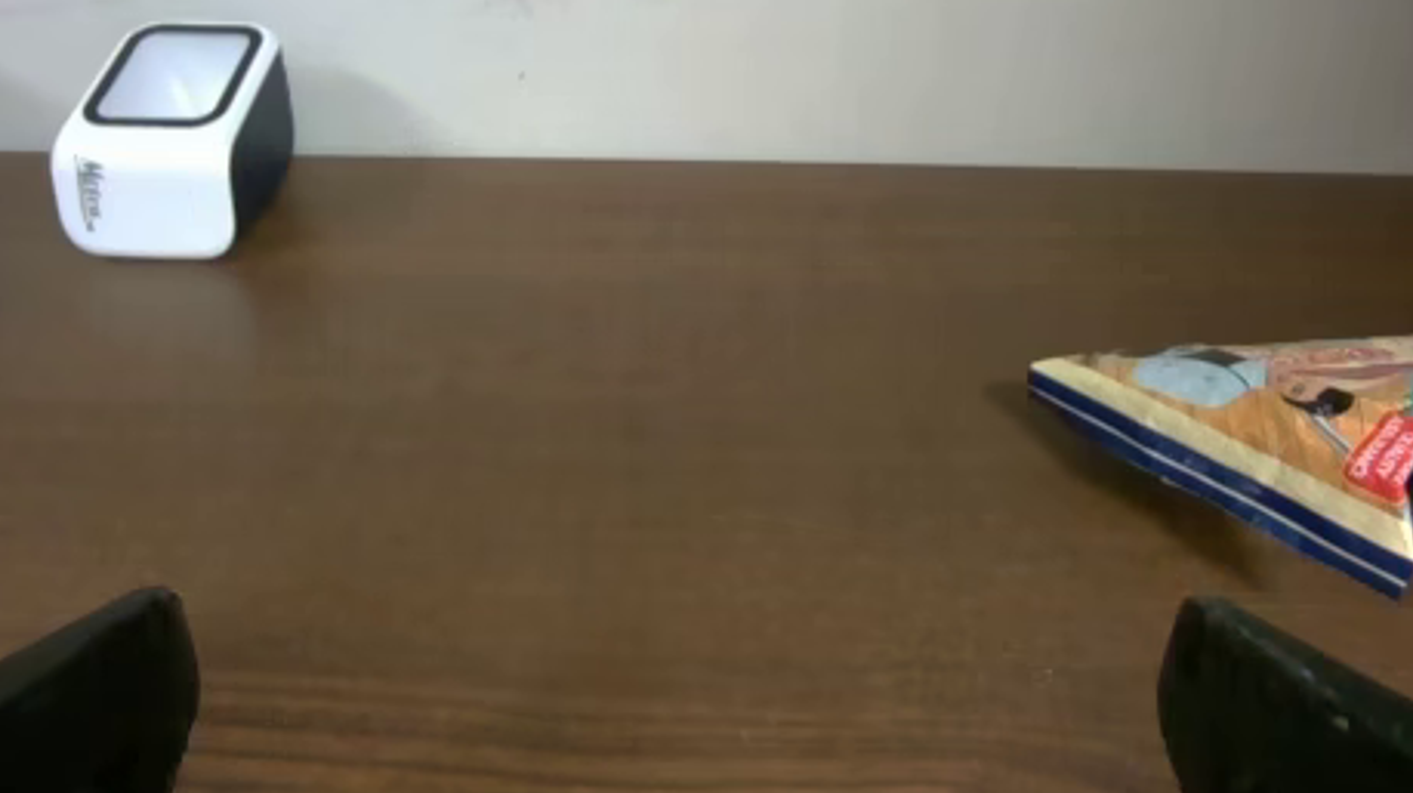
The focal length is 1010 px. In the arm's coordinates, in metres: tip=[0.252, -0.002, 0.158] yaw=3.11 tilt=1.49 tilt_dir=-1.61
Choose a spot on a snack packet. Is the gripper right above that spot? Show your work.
Snack packet: at (1288, 430)
Going straight down, the gripper lands: below the image
Gap right in the image ≈ 0.191 m
Gap up in the image ≈ 0.182 m
Image right, in the arm's axes = (cos(yaw), sin(yaw)) = (cos(3.11), sin(3.11)) = (-1.000, 0.032)
Image up, in the arm's axes = (-sin(yaw), cos(yaw)) = (-0.032, -1.000)
Move = gap right × image right + gap up × image up = 0.191 × (-1.000, 0.032) + 0.182 × (-0.032, -1.000) = (-0.197, -0.176) m
Goal = tip + move = (0.252, -0.002) + (-0.197, -0.176) = (0.055, -0.178) m
Length of the move = √((-0.197)² + (-0.176)²) = 0.264 m
Lined up (within 0.02 m)? 0.264 ≥ 0.02, so no
